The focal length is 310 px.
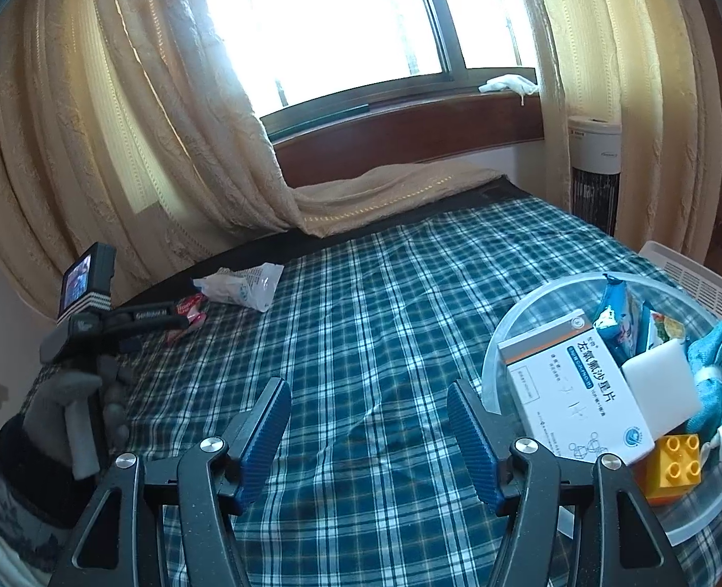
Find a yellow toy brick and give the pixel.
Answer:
[673, 467]

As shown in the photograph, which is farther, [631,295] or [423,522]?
[631,295]

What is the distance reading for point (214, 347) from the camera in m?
0.341

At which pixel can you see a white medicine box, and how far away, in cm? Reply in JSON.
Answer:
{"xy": [573, 394], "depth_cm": 13.2}

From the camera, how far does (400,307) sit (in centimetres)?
31.0

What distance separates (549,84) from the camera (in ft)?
1.289

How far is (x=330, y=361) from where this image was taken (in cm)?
27.7

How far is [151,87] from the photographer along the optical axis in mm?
297

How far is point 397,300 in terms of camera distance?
32.1 cm

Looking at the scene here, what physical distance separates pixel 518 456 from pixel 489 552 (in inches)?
4.51

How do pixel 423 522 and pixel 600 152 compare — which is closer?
pixel 423 522

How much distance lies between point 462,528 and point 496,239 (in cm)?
32.5

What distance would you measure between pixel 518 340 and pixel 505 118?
553 millimetres

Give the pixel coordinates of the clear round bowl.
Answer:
(514, 313)

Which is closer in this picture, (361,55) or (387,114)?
(387,114)

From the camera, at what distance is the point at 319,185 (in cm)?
51.5

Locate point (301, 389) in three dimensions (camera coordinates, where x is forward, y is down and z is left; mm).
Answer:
(257, 82, 51)

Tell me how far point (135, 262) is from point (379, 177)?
50.6cm

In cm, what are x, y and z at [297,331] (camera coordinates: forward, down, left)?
(32.4, 4.0, 6.8)

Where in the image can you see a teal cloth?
[716, 385]

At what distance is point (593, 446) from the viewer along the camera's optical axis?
10.9 cm
